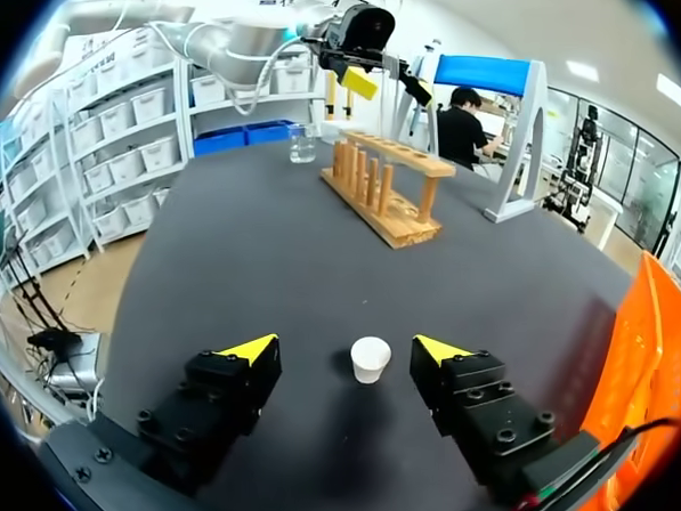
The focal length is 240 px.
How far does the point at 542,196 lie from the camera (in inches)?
76.99

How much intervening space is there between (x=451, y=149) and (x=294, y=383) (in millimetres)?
1729

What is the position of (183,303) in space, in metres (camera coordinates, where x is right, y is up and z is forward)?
(-0.138, -0.043, 0.175)

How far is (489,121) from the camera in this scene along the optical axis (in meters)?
1.65

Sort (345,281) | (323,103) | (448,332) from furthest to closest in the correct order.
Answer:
(323,103), (345,281), (448,332)

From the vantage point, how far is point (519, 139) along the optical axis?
23.9 centimetres

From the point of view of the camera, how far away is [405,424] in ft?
0.35

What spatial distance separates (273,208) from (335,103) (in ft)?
7.79

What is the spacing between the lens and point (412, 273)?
8.40 inches

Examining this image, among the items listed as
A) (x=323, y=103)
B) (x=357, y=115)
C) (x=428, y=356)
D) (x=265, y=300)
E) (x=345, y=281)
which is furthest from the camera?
(x=357, y=115)

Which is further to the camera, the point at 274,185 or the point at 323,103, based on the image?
the point at 323,103

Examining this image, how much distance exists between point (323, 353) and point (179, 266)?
18.0cm

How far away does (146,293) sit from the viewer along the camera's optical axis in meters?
0.18

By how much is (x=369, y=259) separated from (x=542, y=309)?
0.604 feet

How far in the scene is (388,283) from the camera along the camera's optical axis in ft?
0.67

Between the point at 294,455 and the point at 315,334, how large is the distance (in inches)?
3.36

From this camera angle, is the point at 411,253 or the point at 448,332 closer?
the point at 448,332

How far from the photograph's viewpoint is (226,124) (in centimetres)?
189.9

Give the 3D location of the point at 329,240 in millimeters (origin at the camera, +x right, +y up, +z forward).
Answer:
(-12, 16, 255)

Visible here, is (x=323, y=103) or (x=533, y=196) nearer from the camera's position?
(x=533, y=196)

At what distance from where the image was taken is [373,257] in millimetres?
232

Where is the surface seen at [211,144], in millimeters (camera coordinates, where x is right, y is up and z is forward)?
(-975, 830, 1484)

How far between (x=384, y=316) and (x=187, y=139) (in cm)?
194.7
